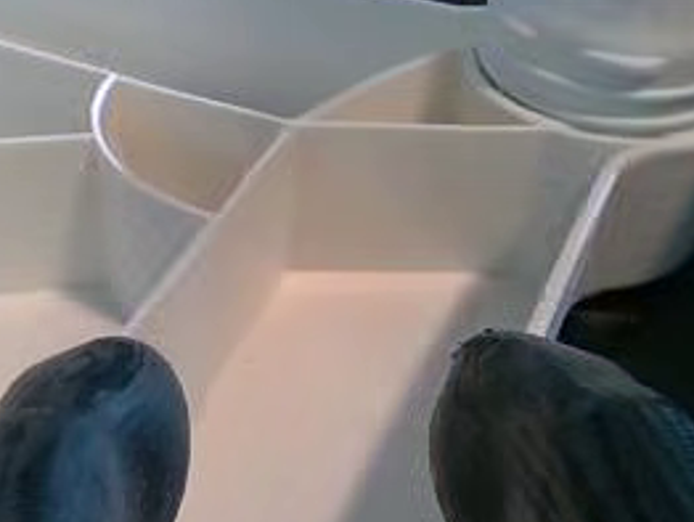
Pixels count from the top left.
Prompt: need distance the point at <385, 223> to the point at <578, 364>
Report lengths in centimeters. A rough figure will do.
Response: About 12 cm, straight-line.

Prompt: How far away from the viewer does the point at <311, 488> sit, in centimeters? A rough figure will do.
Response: Roughly 17 cm.

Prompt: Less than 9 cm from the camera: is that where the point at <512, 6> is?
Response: No.

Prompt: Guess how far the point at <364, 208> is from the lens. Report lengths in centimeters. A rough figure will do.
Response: Depth: 21 cm.

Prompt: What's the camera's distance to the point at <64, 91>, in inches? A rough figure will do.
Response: About 9 in from the camera.

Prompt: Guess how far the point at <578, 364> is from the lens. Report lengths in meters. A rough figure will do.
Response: I'd estimate 0.09 m.

